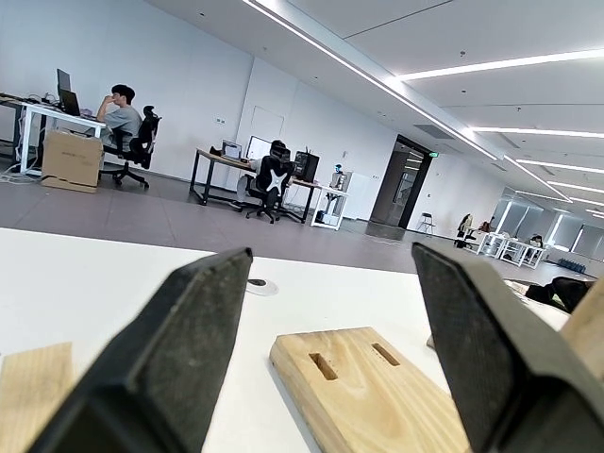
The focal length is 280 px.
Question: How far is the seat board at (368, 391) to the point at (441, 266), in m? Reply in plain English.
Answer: Roughly 0.215 m in a straight line.

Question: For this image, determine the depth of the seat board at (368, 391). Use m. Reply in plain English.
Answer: That's 0.250 m.

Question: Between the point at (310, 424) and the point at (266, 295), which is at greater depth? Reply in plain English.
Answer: Looks like the point at (266, 295).

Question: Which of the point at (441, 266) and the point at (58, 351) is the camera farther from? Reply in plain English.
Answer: I think the point at (58, 351).

